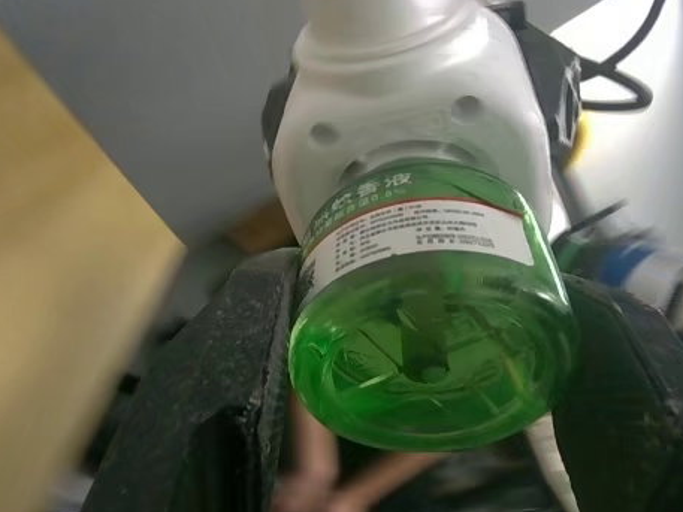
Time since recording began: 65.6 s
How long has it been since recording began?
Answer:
65.6 s
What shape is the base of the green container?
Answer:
Round
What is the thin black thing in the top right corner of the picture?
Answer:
It is a black cable.
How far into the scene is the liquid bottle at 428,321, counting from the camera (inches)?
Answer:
3.1 inches
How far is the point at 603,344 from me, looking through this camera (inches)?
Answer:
2.9 inches
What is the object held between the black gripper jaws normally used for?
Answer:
Holding liquid
